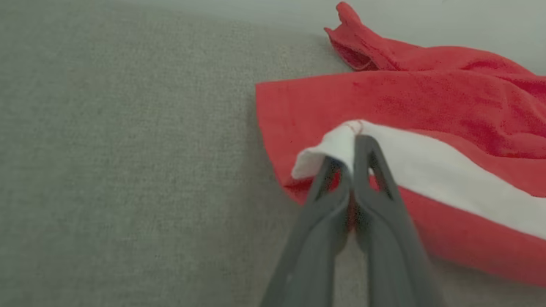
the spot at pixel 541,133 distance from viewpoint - 22.1 cm
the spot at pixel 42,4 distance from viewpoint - 23.8 cm
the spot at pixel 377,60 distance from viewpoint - 24.4 cm
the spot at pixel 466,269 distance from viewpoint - 17.0 cm
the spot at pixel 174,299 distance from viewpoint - 14.3 cm
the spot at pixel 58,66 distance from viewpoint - 20.2 cm
